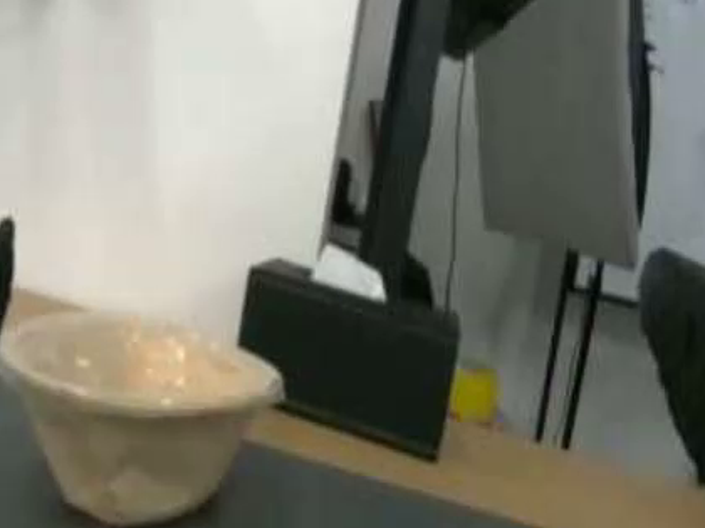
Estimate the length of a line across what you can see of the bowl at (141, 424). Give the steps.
Real span ≈ 14.1 cm
Edge pixels: (5, 373), (234, 459)
Apparent span = √((234 − 5)² + (459 − 373)²) = 245 px
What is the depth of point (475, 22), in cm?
122.5
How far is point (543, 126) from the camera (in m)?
2.001
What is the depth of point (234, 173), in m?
0.939
